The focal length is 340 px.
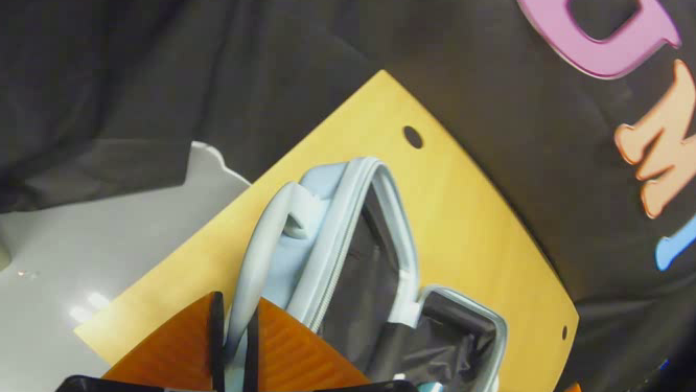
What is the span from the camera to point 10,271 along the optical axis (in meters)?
0.550

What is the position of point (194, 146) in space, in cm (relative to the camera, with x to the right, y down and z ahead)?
(-54.6, -20.0, 109.7)

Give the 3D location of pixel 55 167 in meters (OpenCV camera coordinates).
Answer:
(-0.704, -0.065, 0.585)

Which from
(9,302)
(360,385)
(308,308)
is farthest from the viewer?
(9,302)

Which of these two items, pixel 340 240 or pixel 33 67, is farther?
pixel 33 67

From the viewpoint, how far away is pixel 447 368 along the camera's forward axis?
44.6 centimetres

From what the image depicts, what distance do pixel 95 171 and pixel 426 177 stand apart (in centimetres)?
82.2

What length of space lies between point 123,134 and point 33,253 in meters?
0.495

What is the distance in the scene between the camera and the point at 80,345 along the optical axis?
613mm

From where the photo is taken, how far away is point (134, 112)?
66.8cm

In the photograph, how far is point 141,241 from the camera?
85.0 centimetres

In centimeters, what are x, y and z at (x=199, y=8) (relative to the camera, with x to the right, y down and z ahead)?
(-30.1, -47.6, 57.9)

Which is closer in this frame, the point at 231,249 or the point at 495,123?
the point at 231,249

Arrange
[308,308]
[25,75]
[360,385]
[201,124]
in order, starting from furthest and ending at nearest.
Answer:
1. [201,124]
2. [25,75]
3. [308,308]
4. [360,385]

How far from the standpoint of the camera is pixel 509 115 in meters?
0.641

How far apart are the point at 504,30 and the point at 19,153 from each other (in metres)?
0.989

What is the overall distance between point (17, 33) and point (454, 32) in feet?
2.429

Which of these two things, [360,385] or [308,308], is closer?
[360,385]

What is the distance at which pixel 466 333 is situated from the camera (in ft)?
1.601

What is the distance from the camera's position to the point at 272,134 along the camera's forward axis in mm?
983

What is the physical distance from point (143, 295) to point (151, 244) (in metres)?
0.723

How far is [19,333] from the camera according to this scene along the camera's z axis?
50.1 centimetres

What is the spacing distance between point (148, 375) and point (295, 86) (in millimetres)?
861
